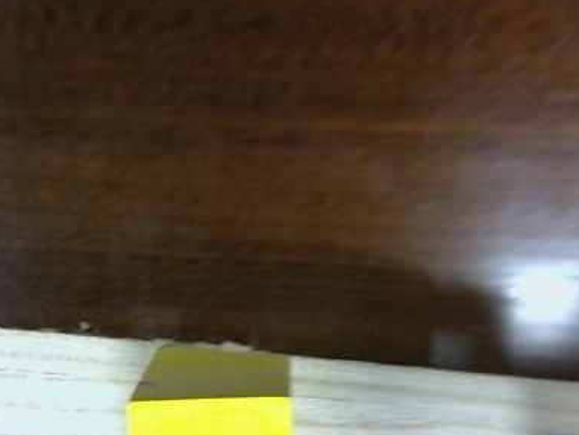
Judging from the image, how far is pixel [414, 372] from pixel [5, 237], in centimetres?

I'd say 15.8 centimetres.

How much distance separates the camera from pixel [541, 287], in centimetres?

I'd estimate 16.8 centimetres.

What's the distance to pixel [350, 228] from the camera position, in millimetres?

The depth is 165 millimetres.

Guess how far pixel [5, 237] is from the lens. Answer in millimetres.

Approximately 164 millimetres.

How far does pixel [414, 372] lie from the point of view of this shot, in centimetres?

That's 26.1 centimetres.

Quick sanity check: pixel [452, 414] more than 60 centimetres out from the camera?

no

